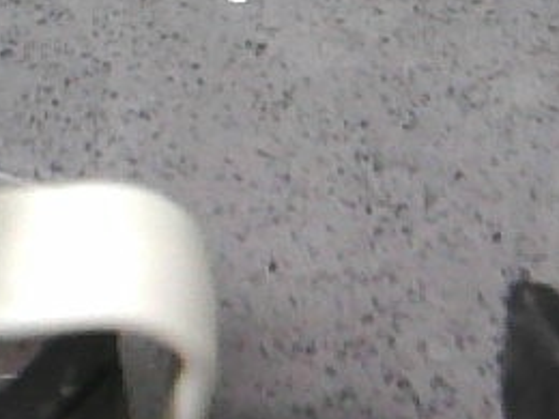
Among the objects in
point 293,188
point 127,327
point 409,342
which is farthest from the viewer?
point 293,188

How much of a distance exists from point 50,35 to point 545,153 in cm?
12.5

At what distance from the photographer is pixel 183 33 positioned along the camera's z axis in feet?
0.870

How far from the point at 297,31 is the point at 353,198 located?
0.062m

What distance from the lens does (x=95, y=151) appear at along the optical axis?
0.767 ft

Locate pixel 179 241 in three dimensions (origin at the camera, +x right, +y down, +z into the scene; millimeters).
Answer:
(-10, 3, 110)

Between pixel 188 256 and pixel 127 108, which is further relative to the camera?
pixel 127 108

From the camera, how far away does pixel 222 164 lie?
0.231 metres

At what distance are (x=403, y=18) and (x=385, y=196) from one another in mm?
67

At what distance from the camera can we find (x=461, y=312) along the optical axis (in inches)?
7.97

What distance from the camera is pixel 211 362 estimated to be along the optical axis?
111 mm

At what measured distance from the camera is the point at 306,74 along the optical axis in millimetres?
254

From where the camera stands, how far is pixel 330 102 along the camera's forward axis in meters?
0.246

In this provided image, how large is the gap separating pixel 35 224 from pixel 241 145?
0.131m

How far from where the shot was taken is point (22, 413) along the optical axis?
0.304 ft

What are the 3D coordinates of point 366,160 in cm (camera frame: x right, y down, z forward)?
(1.9, -1.1, 23.2)

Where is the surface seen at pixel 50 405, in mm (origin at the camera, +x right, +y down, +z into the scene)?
(-20, 17, 94)

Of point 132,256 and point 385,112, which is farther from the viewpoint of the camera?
point 385,112

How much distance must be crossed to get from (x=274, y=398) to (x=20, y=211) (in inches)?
3.61

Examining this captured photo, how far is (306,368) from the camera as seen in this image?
0.634 feet

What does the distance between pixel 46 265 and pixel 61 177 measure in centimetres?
12.9

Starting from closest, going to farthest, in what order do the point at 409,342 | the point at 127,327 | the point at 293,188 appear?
the point at 127,327 → the point at 409,342 → the point at 293,188
